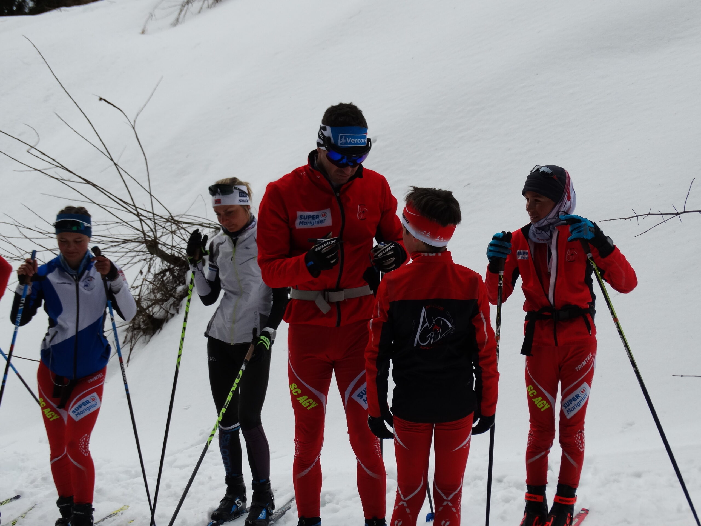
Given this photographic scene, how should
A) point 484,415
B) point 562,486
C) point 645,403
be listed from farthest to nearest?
point 645,403 → point 562,486 → point 484,415

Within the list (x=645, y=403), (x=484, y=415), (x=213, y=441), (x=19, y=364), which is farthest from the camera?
(x=19, y=364)

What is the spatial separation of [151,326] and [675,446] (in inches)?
213

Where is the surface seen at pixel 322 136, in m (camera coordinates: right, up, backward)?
(-0.13, 0.58, -2.67)

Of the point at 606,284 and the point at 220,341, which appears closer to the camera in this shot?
the point at 220,341

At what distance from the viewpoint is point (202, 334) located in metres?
6.02

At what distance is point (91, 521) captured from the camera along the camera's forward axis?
3320 mm

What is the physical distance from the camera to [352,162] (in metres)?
2.66

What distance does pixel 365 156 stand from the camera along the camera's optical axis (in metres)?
2.67

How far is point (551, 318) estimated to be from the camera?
2.96m

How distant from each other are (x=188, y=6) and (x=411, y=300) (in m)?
17.1

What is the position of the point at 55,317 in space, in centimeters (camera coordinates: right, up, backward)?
(-170, -31, -333)

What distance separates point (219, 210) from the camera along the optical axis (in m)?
3.30

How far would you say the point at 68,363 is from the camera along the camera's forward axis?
3.27 meters

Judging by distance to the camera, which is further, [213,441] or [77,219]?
[213,441]

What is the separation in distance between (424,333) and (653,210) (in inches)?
155

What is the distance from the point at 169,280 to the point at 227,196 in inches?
165

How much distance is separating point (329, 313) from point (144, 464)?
9.12ft

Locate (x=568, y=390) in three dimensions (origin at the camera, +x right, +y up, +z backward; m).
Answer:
(1.12, -0.66, -2.97)

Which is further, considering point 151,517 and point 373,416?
point 151,517

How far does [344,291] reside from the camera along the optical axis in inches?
109

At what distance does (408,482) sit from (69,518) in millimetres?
2181

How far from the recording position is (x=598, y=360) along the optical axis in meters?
4.57
